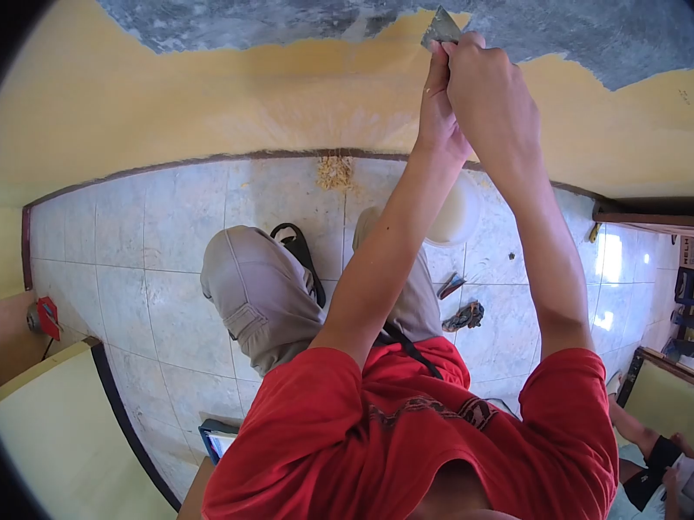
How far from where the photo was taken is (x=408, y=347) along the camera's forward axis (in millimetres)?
494

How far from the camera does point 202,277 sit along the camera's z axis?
0.333 meters

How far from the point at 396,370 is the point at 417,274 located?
0.209m

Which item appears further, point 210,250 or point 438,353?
point 438,353

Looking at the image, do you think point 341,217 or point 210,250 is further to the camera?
point 341,217

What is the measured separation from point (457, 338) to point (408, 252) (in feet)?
2.271

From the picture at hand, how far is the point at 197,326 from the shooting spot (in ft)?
2.881

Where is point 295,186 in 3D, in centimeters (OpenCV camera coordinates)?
(-16.5, -23.1, 81.3)

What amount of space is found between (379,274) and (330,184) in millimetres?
546

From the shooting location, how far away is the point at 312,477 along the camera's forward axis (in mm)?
148

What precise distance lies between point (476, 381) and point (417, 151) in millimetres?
960

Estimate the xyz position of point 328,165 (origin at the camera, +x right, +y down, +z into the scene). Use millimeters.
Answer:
(-60, -291, 783)

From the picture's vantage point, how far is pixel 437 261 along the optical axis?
829 millimetres

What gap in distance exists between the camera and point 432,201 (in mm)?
283

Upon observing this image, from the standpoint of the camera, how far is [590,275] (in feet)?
2.752

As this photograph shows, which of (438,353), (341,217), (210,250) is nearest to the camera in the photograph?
(210,250)

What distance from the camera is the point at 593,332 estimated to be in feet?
2.788

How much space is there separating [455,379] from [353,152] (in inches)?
25.75

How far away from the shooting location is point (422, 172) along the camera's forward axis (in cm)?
27.1

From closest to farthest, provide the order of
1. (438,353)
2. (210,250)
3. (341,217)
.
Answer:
1. (210,250)
2. (438,353)
3. (341,217)

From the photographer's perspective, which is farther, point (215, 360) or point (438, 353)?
point (215, 360)

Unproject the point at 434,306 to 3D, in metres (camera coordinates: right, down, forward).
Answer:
(0.189, 0.101, 0.554)

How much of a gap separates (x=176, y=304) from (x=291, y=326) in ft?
2.605
